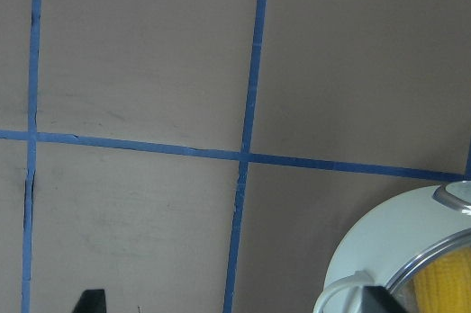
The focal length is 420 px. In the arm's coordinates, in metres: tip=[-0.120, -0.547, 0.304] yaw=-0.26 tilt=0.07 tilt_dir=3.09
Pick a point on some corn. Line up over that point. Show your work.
Corn: at (446, 285)
Spot straight below the gripper: (229, 166)
Gap right in the image: about 0.191 m
Gap up in the image: about -0.091 m
Image right, in the arm's axes = (cos(yaw), sin(yaw)) = (cos(-0.26), sin(-0.26)) = (0.966, -0.257)
Image up, in the arm's axes = (-sin(yaw), cos(yaw)) = (0.257, 0.966)
Move = gap right * image right + gap up * image up = 0.191 * (0.966, -0.257) + (-0.091) * (0.257, 0.966) = (0.161, -0.137) m
Target = tip + move = (-0.120, -0.547) + (0.161, -0.137) = (0.041, -0.684) m
Length of the move = sqrt(0.161^2 + (-0.137)^2) = 0.211 m
Already lined up (within 0.02 m)? 0.211 >= 0.02, so no
